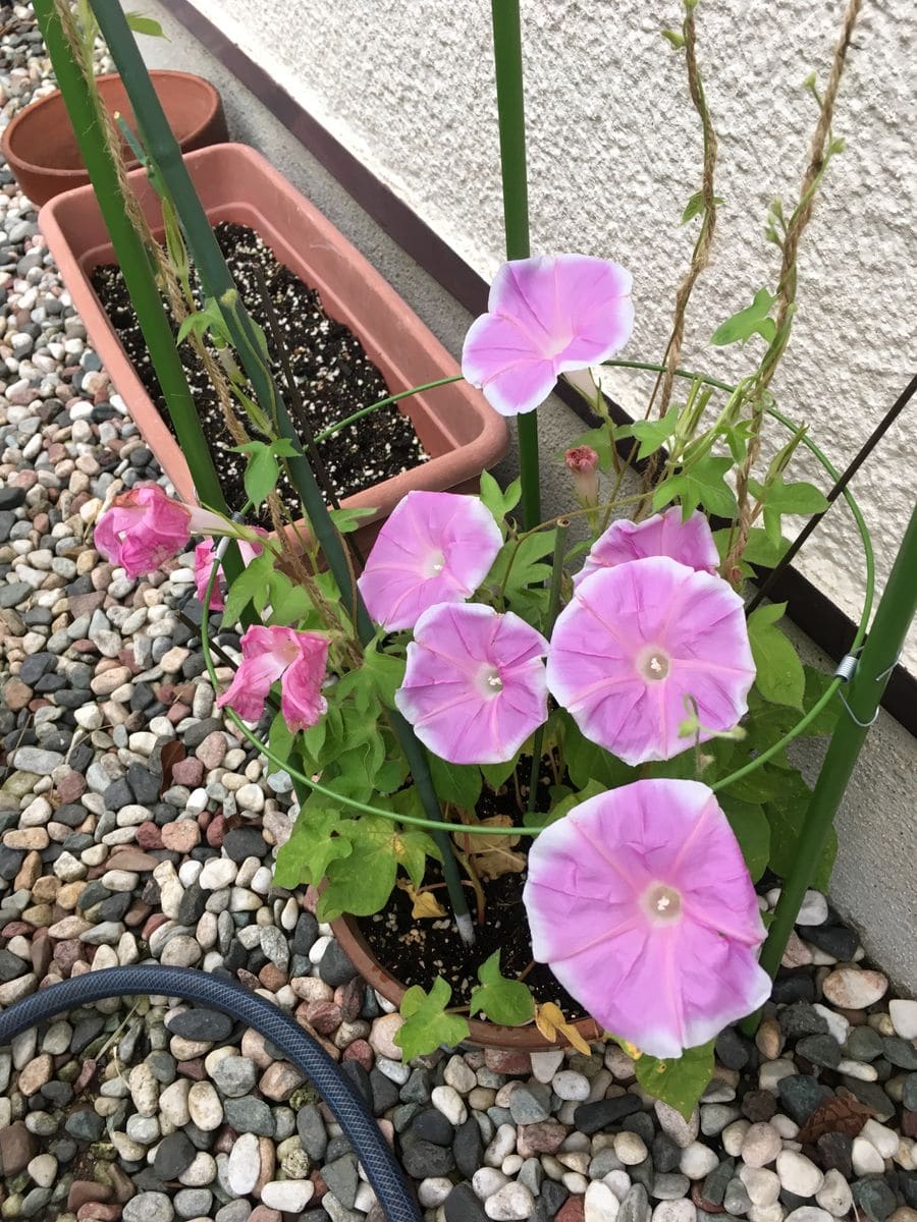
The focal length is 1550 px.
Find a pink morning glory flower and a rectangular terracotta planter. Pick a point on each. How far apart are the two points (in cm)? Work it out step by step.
Pink morning glory flower: at (649, 914), depth ≈ 63.7 cm
Rectangular terracotta planter: at (340, 291), depth ≈ 124.2 cm
Offset in the image plane ≈ 41.8 cm
Depth offset = 124.2 - 63.7 = 60.5 cm
Total distance = √(offset in the image plane² + depth offset²) = √(41.8² + 60.5²) = 73.5 cm
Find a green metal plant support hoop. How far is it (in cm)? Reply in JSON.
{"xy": [538, 830], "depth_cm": 65.2}
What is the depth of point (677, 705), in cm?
65.1
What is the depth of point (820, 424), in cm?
82.7
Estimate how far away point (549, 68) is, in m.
0.915
